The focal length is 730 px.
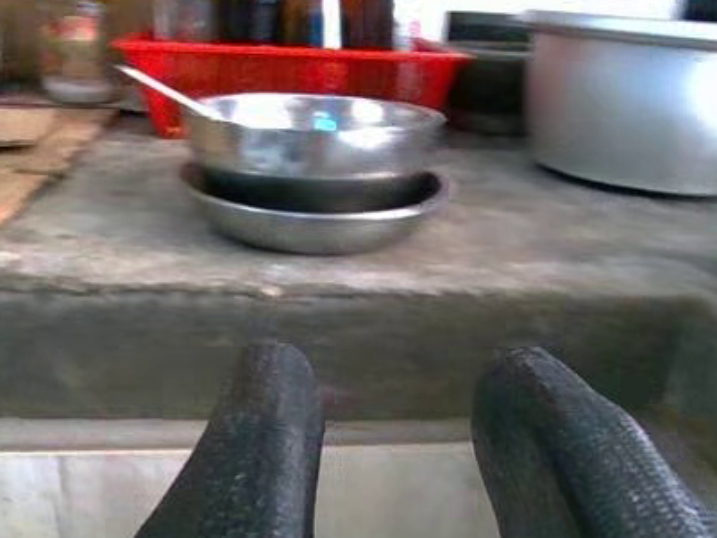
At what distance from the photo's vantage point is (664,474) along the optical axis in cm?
6.7

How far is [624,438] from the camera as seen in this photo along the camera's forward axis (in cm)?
7.2

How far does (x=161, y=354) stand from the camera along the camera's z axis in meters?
0.349

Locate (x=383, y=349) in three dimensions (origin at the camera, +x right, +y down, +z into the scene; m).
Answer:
(0.012, 0.041, 0.364)

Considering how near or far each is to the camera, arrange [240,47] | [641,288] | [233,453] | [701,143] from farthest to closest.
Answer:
[240,47] > [701,143] > [641,288] > [233,453]

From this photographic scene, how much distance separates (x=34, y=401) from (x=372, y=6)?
45.8cm

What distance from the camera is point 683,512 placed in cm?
6.2

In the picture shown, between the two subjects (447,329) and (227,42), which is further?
(227,42)

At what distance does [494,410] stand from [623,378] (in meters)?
0.321

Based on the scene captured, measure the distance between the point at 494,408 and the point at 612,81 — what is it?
1.644 ft

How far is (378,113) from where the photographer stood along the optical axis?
47.4 centimetres

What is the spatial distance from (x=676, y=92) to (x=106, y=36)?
543 mm

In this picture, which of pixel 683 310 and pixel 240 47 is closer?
pixel 683 310

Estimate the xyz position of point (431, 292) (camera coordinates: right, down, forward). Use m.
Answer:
(0.036, 0.012, 0.358)

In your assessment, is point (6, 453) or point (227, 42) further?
point (227, 42)

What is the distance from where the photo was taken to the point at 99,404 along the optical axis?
357 mm

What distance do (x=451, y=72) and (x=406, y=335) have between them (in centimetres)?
36.5

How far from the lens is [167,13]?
24.89 inches

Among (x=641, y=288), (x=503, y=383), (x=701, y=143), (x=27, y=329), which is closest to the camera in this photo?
(x=503, y=383)

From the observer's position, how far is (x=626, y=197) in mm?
563

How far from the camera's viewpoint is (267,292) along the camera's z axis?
34.7 centimetres

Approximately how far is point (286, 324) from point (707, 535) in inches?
11.76

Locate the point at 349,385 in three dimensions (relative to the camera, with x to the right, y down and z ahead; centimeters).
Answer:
(-0.5, 6.0, 37.0)
